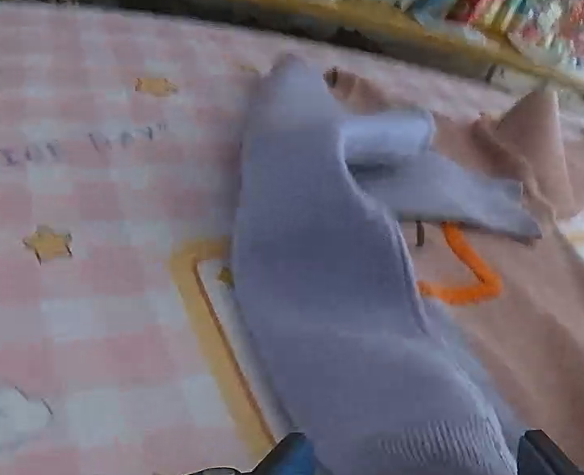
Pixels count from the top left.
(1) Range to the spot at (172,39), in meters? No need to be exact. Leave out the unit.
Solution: 0.53
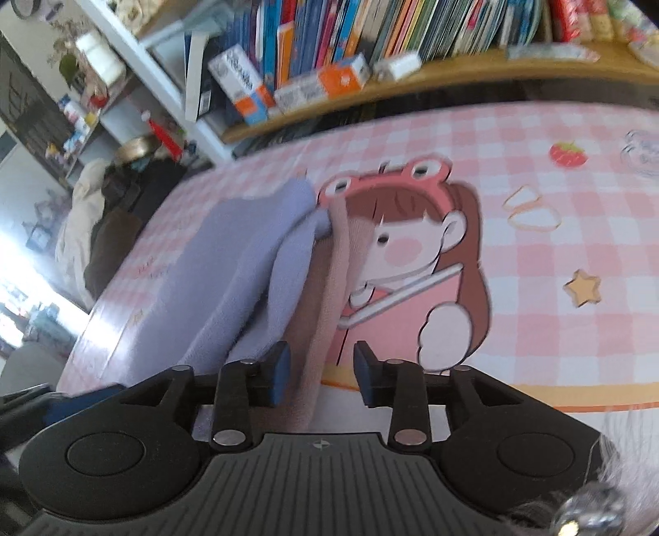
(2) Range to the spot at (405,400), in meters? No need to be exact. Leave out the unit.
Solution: 0.07
